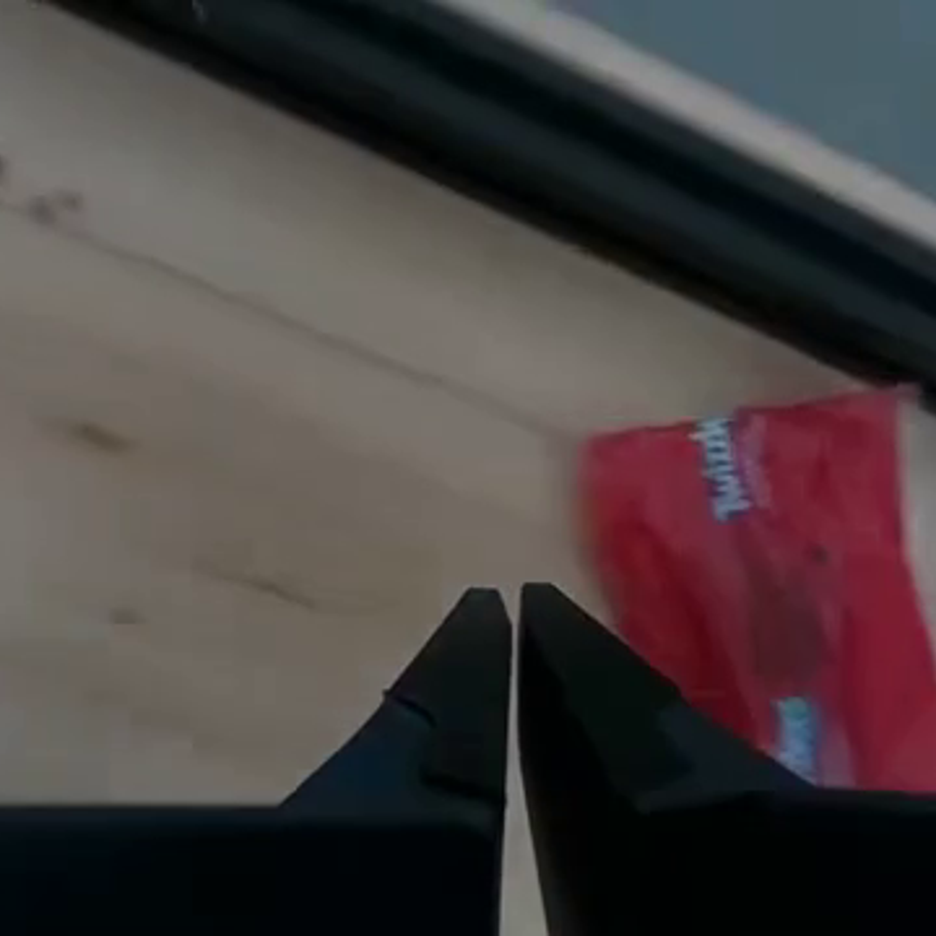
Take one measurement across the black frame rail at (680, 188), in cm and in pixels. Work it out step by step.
Physical size ≈ 2.5 cm
Endpoints: (641, 275), (705, 136)
Size in the image = sqrt((705 - 641)^2 + (275 - 136)^2) = 153 px
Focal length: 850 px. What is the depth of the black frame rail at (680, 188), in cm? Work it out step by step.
Distance = focal length * physical size / size in the image = 850 * 2.5 / 153 = 13.9 cm
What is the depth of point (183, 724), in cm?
13.8
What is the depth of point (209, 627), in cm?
14.0
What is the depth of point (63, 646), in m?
0.136
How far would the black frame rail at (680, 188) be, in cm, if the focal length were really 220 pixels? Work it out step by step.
Distance = focal length * physical size / size in the image = 220 * 2.5 / 153 = 3.6 cm
